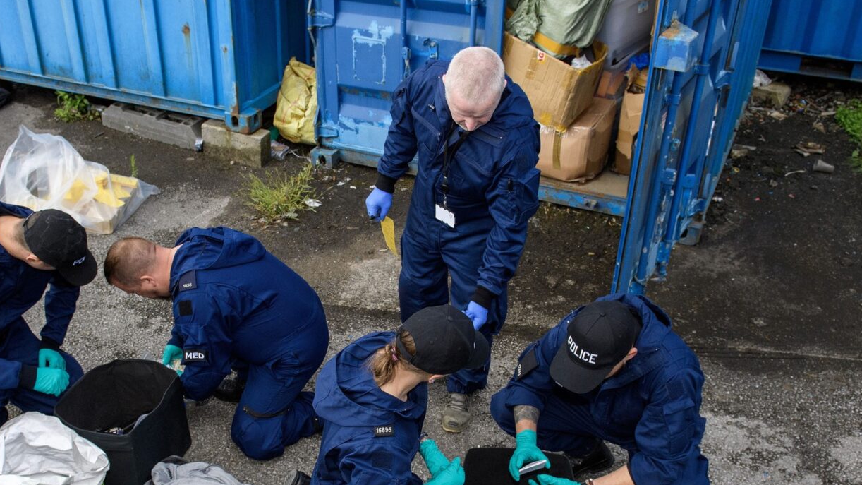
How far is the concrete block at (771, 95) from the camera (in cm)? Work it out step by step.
Endpoints: (751, 94), (790, 94)
True size ≈ 33.1 cm
Size in the image = 790 − 751 = 39 px
Focal length ≈ 820 px
Depth = focal length × true size ÷ size in the image = 820 × 33.1 ÷ 39 = 695.9 cm
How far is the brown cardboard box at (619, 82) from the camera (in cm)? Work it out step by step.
Endpoints: (633, 65), (609, 98)
True size ≈ 26.3 cm
Size in the image = √((633 − 609)² + (98 − 65)²) = 41 px
Depth = focal length × true size ÷ size in the image = 820 × 26.3 ÷ 41 = 526.0 cm
